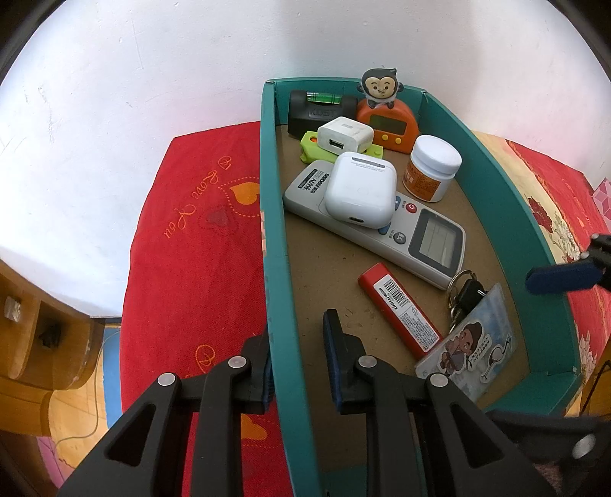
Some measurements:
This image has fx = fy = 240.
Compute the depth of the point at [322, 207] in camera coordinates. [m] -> 0.147 metres.
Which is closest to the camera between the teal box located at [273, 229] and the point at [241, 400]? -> The point at [241, 400].
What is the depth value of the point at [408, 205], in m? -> 0.150 metres.
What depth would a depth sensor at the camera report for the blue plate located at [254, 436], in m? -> No blue plate in view.
